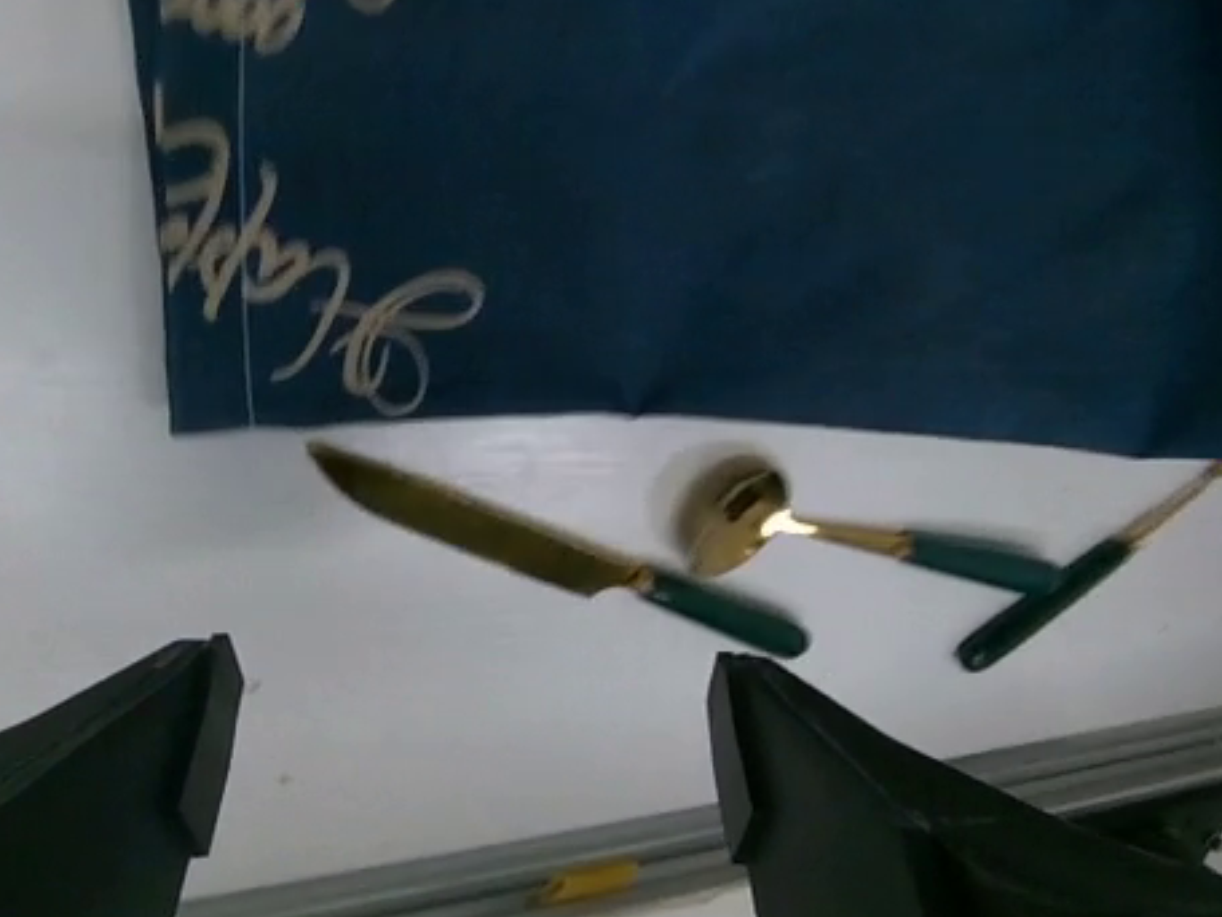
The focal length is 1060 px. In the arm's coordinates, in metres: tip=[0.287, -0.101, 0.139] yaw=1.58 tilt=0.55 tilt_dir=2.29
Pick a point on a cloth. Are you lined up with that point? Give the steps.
Cloth: at (1006, 170)
Spot straight below the gripper: (272, 389)
Offset right in the picture ~ 0.212 m
Offset up in the picture ~ 0.034 m
Picture right, in the arm's axes = (cos(yaw), sin(yaw)) = (cos(1.58), sin(1.58)) = (-0.009, 1.000)
Picture up, in the arm's axes = (-sin(yaw), cos(yaw)) = (-1.000, -0.009)
Move = offset right * picture right + offset up * picture up = 0.212 * (-0.009, 1.000) + 0.034 * (-1.000, -0.009) = (-0.036, 0.212) m
Target = tip + move = (0.287, -0.101) + (-0.036, 0.212) = (0.251, 0.111) m
Distance to move = sqrt((-0.036)**2 + 0.212**2) = 0.215 m
Lined up (within 0.02 m)? 0.215 >= 0.02, so no
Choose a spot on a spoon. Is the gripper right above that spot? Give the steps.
Spoon: at (738, 505)
Spot straight below the gripper: (272, 389)
Offset right in the picture ~ 0.139 m
Offset up in the picture ~ -0.062 m
Picture right, in the arm's axes = (cos(yaw), sin(yaw)) = (cos(1.58), sin(1.58)) = (-0.009, 1.000)
Picture up, in the arm's axes = (-sin(yaw), cos(yaw)) = (-1.000, -0.009)
Move = offset right * picture right + offset up * picture up = 0.139 * (-0.009, 1.000) + (-0.062) * (-1.000, -0.009) = (0.061, 0.140) m
Target = tip + move = (0.287, -0.101) + (0.061, 0.140) = (0.348, 0.039) m
Distance to move = sqrt(0.061**2 + 0.140**2) = 0.153 m
Lined up (within 0.02 m)? 0.153 >= 0.02, so no
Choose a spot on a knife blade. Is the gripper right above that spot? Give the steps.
Knife blade: at (422, 505)
Spot straight below the gripper: (272, 389)
Offset right in the picture ~ 0.039 m
Offset up in the picture ~ -0.043 m
Picture right, in the arm's axes = (cos(yaw), sin(yaw)) = (cos(1.58), sin(1.58)) = (-0.009, 1.000)
Picture up, in the arm's axes = (-sin(yaw), cos(yaw)) = (-1.000, -0.009)
Move = offset right * picture right + offset up * picture up = 0.039 * (-0.009, 1.000) + (-0.043) * (-1.000, -0.009) = (0.043, 0.039) m
Target = tip + move = (0.287, -0.101) + (0.043, 0.039) = (0.330, -0.062) m
Distance to move = sqrt(0.043**2 + 0.039**2) = 0.058 m
Lined up (within 0.02 m)? 0.058 >= 0.02, so no
